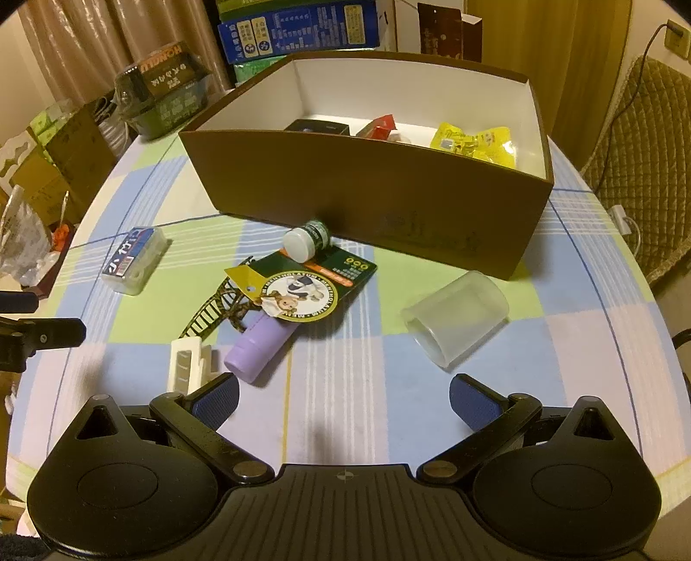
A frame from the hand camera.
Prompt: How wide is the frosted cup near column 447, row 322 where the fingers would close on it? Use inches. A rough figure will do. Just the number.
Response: 2

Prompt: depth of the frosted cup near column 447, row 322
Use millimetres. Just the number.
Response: 245

